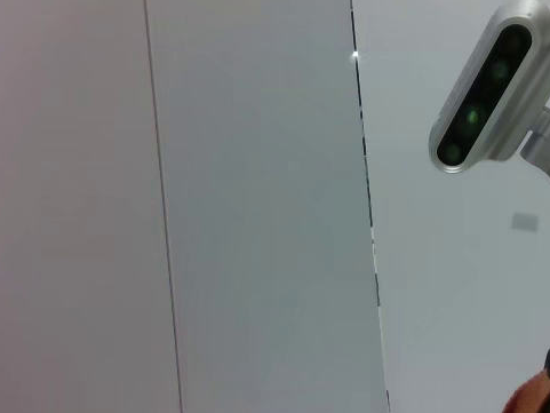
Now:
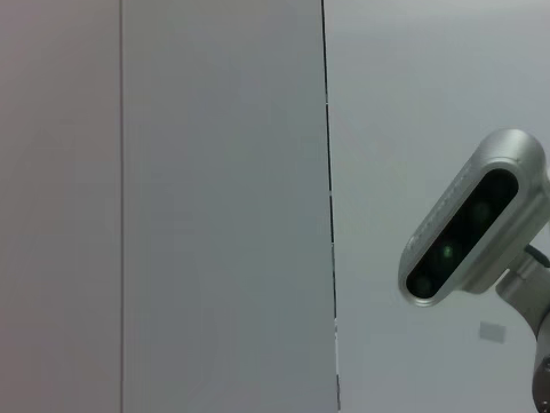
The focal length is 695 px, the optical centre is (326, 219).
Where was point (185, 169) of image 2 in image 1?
[213, 78]
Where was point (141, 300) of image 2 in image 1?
[181, 204]
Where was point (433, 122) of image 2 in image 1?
[459, 16]
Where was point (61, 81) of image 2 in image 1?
out of view
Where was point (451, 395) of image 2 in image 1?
[486, 285]
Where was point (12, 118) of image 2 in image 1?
[42, 32]
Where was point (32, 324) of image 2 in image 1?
[82, 226]
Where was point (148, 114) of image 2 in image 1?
[171, 24]
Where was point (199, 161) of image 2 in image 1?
[225, 69]
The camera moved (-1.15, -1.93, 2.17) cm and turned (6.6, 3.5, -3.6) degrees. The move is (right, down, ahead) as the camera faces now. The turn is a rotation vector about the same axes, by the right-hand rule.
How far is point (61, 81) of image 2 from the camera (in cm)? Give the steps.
Match in image 1: out of view, so can't triangulate
Depth by eye: about 51.3 cm
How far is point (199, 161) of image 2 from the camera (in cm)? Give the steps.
Match in image 1: (225, 69)
Lens distortion: small
Corrected for the turn = (225, 69) rotated by (-6.6, -3.5, 3.6) degrees = (191, 143)
Disparity in y = 143 - 161 = -18 px
Pixels from centre = 143 - 219 = -76 px
Depth = (focal length * move down - pixels from centre * move ahead) / disparity = (695 * (-1.93) - (-76) * 2.17) / (-18) = (-1341.35 - (-164.92)) / (-18) = -1176.43 / (-18) = 65.4 cm
